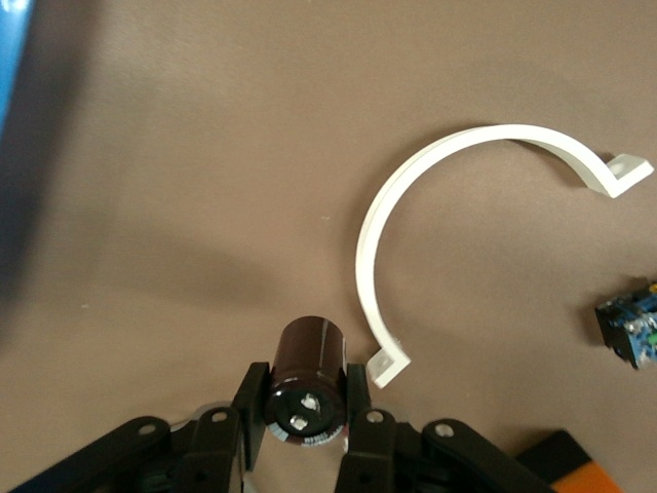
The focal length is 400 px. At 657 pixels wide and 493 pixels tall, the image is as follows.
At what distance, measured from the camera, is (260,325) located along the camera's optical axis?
25.0cm

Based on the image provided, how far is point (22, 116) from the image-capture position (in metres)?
0.211

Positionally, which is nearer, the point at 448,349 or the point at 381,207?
the point at 381,207

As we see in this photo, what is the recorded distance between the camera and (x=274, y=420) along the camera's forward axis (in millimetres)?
139

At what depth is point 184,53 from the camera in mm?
208

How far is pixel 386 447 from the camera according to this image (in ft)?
0.335

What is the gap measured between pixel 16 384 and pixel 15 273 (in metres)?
0.077

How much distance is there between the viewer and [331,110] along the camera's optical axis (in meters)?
0.218

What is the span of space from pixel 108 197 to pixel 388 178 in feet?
0.527

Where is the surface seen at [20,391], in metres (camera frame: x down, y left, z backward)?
(0.092, 0.203, -0.257)

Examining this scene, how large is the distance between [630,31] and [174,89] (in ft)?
0.813

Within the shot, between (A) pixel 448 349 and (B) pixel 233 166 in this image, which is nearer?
(B) pixel 233 166

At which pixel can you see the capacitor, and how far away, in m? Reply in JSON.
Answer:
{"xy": [307, 368], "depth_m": 0.139}

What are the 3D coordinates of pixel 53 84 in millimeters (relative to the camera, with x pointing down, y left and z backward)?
(-88, 146, -208)

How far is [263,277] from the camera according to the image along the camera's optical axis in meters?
0.242

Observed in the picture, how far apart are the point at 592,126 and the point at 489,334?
0.450 ft

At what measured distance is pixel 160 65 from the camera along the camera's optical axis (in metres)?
0.209

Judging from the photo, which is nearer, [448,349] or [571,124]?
[571,124]
